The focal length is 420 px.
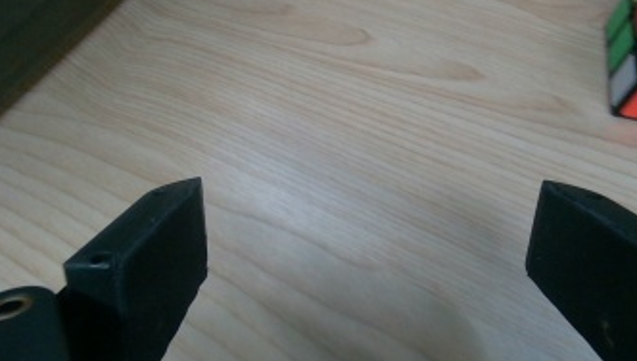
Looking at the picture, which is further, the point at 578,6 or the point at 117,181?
the point at 578,6

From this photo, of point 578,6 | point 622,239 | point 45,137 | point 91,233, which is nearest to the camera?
point 622,239

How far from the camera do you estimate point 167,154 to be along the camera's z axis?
0.509 ft

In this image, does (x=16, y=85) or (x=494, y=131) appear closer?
(x=494, y=131)

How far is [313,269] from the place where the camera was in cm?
12.9

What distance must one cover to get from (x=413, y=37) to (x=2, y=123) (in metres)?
0.17

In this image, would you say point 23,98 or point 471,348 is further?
point 23,98

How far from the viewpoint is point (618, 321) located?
6.8 cm

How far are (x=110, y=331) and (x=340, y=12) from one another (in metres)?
0.17

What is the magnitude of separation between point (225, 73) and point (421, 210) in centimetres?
9.9

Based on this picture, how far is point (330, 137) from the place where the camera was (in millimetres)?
156

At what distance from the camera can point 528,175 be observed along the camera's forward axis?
143 mm

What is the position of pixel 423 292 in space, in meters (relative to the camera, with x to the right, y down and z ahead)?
(0.031, 0.034, 0.123)

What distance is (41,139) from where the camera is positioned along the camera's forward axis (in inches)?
6.36

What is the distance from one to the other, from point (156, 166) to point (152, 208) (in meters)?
0.08

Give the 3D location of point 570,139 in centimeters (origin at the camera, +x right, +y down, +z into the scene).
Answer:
(9.2, -1.5, 15.0)

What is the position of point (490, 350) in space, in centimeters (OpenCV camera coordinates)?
(4.8, 4.7, 11.4)

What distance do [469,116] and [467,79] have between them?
0.02 meters

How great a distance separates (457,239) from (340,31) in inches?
4.22

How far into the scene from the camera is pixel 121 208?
144 millimetres

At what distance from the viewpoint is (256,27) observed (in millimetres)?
191

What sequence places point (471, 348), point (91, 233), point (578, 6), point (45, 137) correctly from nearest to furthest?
point (471, 348), point (91, 233), point (45, 137), point (578, 6)

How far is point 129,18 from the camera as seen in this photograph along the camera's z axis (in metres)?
0.20
